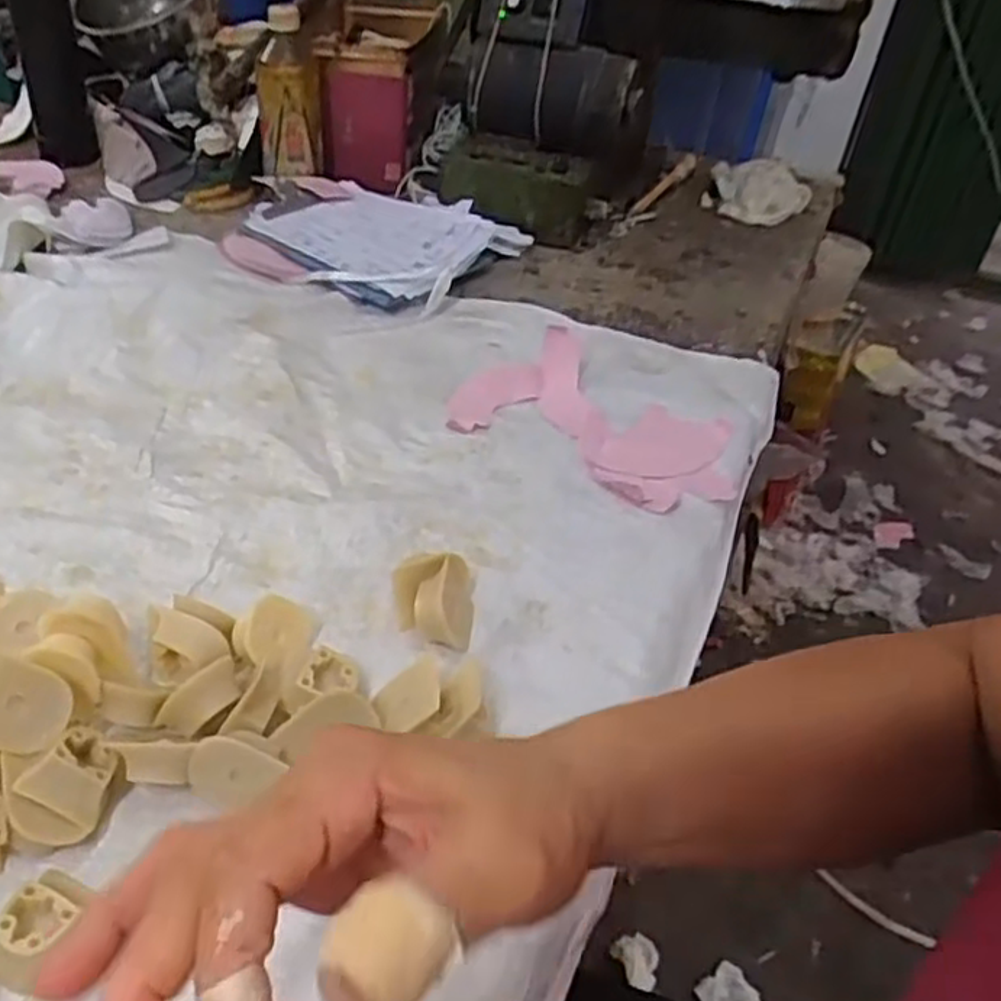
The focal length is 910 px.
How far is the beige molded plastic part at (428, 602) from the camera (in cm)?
53.2
